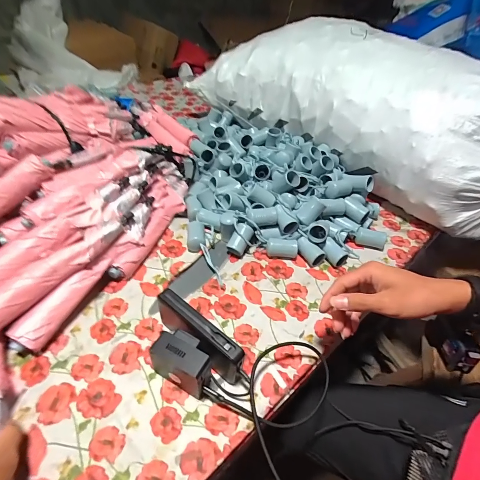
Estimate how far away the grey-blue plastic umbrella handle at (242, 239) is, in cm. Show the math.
Opposite edges: (247, 224), (233, 254)
True span ≈ 6.8 cm
Span in pixels = √((247 − 233)² + (254 − 224)²) = 33 px
Focal length ≈ 300 px
Distance from the camera = focal length × true span / span in pixels = 300 × 6.8 / 33 = 61.8 cm
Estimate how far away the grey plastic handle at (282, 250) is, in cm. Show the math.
Opposite edges: (265, 247), (298, 249)
True span ≈ 6.5 cm
Span in pixels = √((298 − 265)² + (249 − 247)²) = 33 px
Distance from the camera = focal length × true span / span in pixels = 300 × 6.5 / 33 = 59.1 cm
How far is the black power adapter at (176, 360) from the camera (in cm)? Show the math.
Opposite edges: (154, 342), (209, 377)
True span ≈ 8.9 cm
Span in pixels = √((209 − 154)² + (377 − 342)²) = 65 px
Distance from the camera = focal length × true span / span in pixels = 300 × 8.9 / 65 = 41.1 cm
